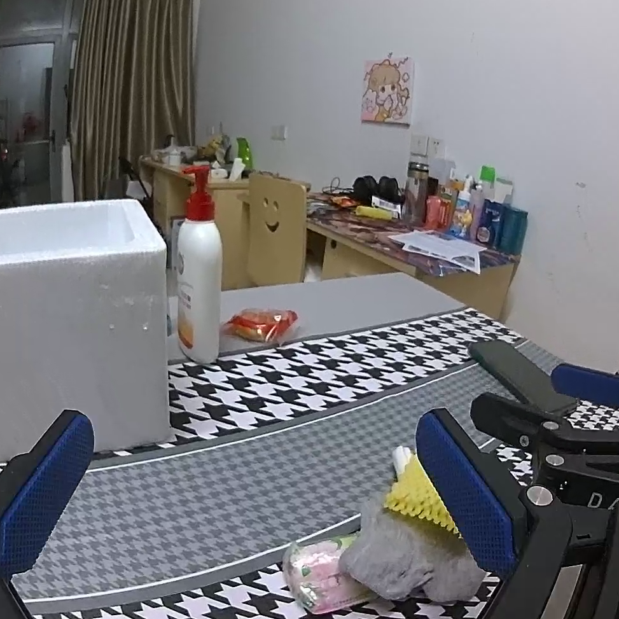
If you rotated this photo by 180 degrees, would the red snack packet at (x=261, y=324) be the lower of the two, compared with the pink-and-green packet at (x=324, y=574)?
Yes
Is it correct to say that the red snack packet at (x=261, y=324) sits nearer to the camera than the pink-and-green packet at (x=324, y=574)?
No
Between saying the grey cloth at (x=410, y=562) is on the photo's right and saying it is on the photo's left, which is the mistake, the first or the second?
The second
